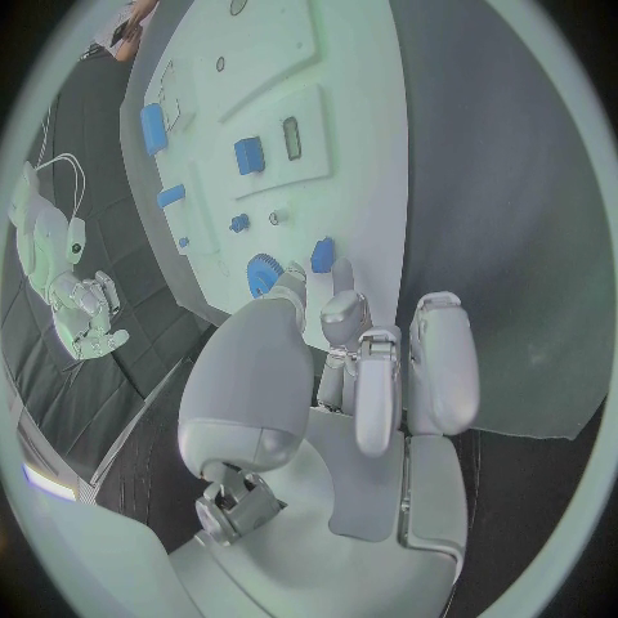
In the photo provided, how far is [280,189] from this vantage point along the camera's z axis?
137 mm

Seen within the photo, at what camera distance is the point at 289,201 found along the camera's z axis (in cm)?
13.9

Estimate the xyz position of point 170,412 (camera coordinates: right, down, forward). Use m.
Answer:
(-0.853, 0.489, 0.789)

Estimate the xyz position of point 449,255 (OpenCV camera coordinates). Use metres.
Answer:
(0.099, -0.032, 0.099)

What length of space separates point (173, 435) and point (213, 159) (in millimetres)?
1058

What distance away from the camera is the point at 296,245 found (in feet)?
0.53

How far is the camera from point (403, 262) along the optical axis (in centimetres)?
12.1

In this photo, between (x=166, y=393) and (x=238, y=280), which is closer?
(x=238, y=280)

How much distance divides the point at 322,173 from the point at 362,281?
0.246 ft

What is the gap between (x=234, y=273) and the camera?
24.4 centimetres

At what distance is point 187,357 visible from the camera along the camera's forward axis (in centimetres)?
123.6

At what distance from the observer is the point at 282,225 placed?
15.7 centimetres

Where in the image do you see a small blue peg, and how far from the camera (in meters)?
(322, 254), 0.129 meters

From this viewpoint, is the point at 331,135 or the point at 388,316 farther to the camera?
the point at 388,316

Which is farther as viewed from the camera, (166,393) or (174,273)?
(166,393)

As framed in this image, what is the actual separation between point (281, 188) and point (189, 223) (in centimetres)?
18.1

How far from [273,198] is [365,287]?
104mm

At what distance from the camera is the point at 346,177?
10.6cm
